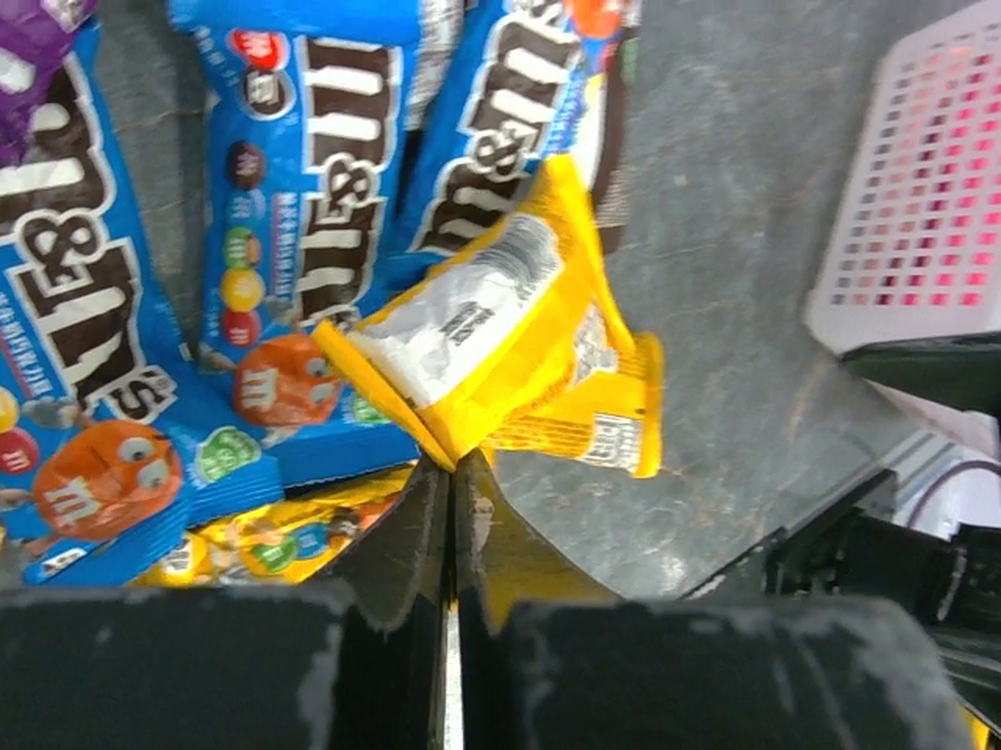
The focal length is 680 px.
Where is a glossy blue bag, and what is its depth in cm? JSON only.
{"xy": [0, 249], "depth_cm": 13.3}
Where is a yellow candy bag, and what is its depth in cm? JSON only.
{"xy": [490, 339], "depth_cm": 14.2}
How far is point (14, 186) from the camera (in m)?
0.13
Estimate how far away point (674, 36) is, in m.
0.29
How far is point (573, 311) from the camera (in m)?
0.17
